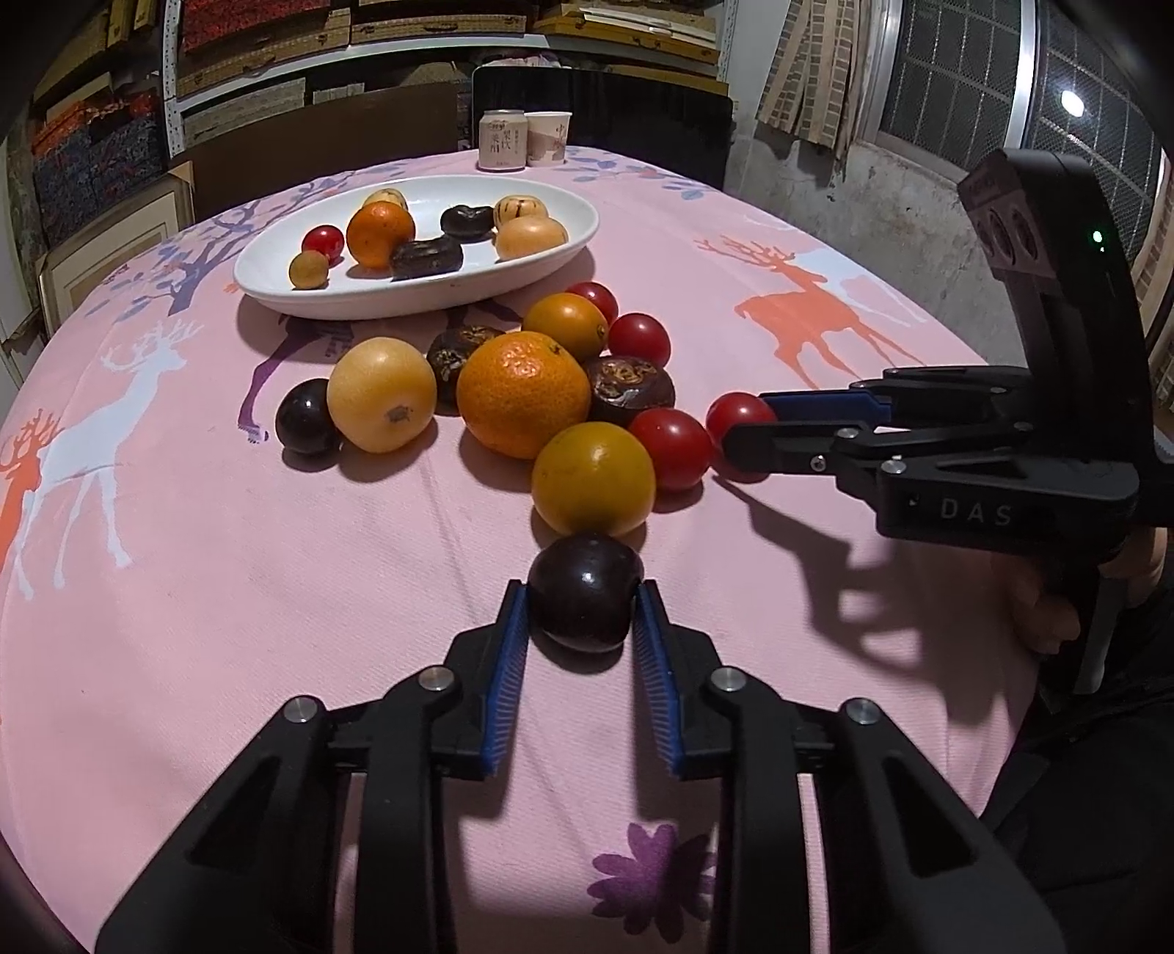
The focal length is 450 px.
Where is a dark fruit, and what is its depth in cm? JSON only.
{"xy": [580, 584], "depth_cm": 10.9}
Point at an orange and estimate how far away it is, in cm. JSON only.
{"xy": [523, 389], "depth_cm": 13.9}
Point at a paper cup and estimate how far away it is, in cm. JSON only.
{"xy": [548, 127], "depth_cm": 47.3}
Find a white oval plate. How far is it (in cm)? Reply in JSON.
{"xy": [352, 296], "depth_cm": 17.6}
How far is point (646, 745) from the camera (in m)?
0.103
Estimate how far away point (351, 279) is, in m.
0.241
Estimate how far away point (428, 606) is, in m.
0.125
